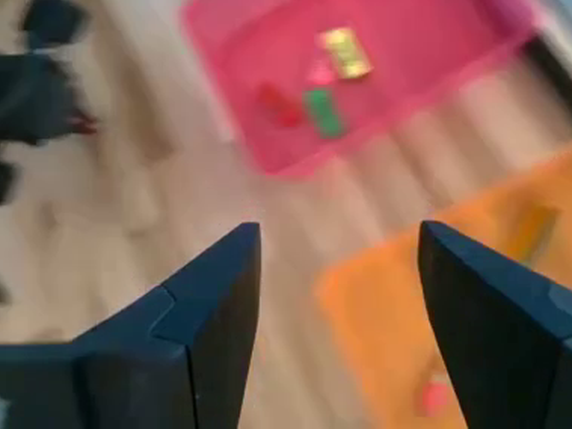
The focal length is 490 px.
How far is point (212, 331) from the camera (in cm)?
6.6
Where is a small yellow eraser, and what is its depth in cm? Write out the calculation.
Location: (338, 41)
Opposite edges: (333, 29), (358, 78)
Apparent span = √((358 - 333)² + (78 - 29)²) = 55 px
Actual span ≈ 5.2 cm
Depth = focal length · actual span / apparent span = 490 · 5.2 / 55 = 46.3 cm
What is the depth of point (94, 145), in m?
0.498
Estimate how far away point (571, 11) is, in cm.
128.0
